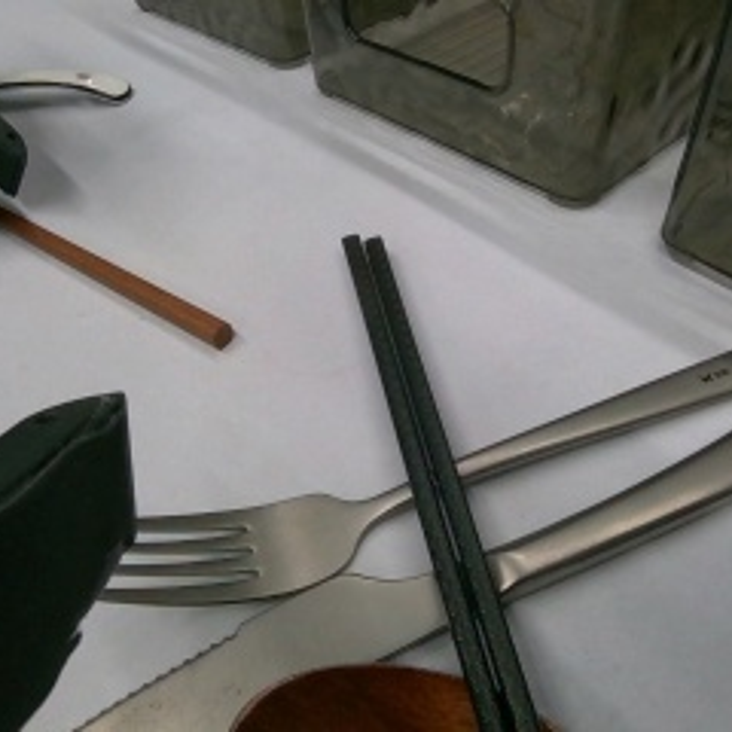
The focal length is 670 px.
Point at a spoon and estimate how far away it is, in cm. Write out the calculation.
Position in the image: (379, 696)
Opposite edges: (260, 698), (468, 698)
Apparent size = 468 - 260 = 208 px
Physical size ≈ 3.8 cm
Depth = focal length * physical size / apparent size = 670 * 3.8 / 208 = 12.2 cm
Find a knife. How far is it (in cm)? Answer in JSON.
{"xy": [352, 620], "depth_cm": 13.8}
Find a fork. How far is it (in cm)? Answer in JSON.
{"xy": [257, 553], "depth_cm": 15.1}
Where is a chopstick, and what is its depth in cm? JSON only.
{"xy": [477, 620], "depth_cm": 13.1}
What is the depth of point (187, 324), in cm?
20.2
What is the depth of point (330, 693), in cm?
12.0
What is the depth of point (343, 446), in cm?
17.0
